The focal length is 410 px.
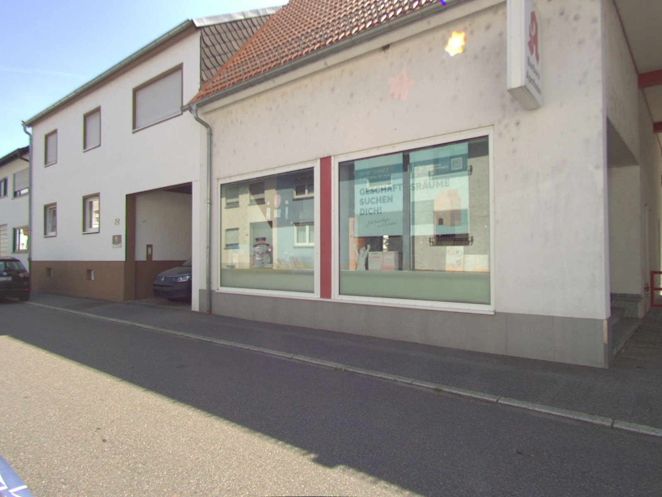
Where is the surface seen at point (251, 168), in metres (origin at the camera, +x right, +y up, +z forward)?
(-1.81, 1.77, 9.36)

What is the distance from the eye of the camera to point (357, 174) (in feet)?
25.4

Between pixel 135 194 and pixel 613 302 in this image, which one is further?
pixel 135 194

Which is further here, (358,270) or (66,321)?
(66,321)

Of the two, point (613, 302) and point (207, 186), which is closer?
point (613, 302)

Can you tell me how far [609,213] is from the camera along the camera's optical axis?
5.44 m

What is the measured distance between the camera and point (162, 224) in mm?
14090

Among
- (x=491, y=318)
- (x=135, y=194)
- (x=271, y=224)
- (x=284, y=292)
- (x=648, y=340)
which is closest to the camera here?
(x=491, y=318)

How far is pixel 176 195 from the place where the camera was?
14521 millimetres

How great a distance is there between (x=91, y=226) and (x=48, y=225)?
400 cm

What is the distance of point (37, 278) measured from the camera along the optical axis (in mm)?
17550

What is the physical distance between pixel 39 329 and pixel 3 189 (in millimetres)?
18404

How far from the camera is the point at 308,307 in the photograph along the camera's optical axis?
8.24m

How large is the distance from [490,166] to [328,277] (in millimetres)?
3447

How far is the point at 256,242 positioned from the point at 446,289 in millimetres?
5167

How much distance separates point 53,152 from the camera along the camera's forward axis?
17.1 metres

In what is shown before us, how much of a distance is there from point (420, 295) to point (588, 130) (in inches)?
129

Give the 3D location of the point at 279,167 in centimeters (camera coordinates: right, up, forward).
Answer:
(-112, 171, 889)

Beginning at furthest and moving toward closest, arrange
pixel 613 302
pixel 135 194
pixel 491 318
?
1. pixel 135 194
2. pixel 491 318
3. pixel 613 302

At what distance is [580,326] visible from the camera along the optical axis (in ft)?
18.1

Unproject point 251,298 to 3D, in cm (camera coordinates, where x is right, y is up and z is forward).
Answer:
(-179, -110, 928)

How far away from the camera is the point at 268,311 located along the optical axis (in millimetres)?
8897

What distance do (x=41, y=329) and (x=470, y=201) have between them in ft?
29.6
